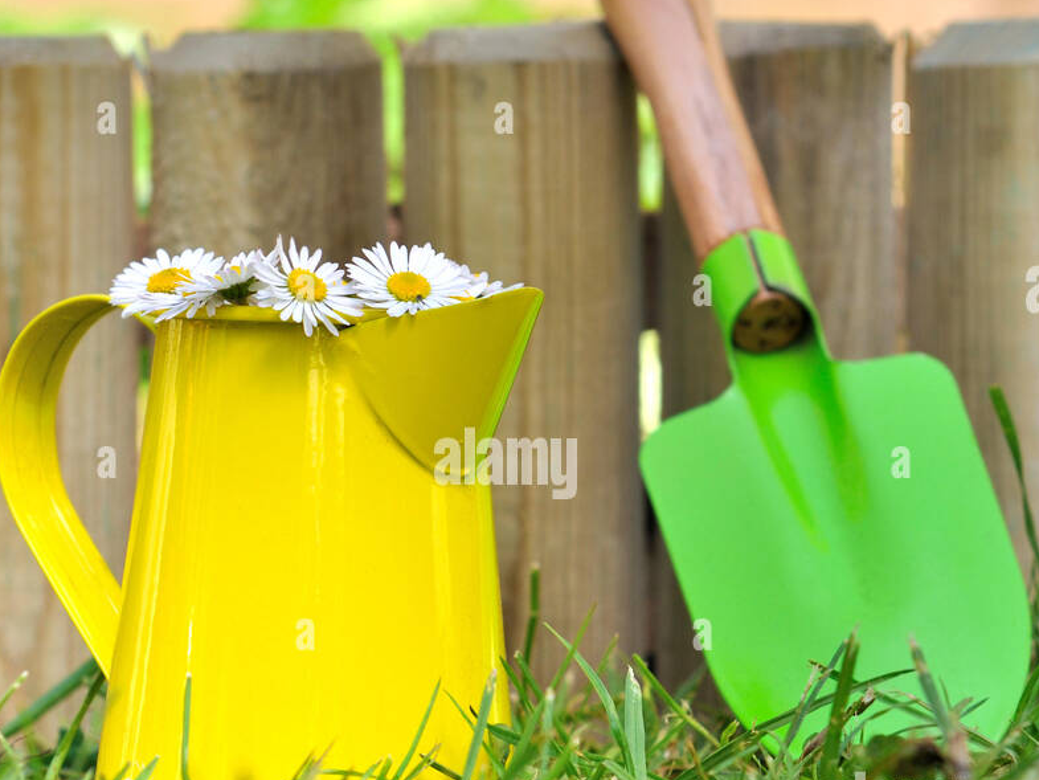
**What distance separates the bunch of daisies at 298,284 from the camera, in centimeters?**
Somewhere near 44.5 centimeters.

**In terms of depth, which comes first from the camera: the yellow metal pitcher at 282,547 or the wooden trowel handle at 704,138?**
Closer: the yellow metal pitcher

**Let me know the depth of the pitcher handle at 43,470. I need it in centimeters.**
48.1 centimeters from the camera.

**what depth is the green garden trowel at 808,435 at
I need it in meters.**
Close to 0.552 meters.

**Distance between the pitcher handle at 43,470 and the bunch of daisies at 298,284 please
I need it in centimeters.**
Somewhere around 7.9 centimeters.

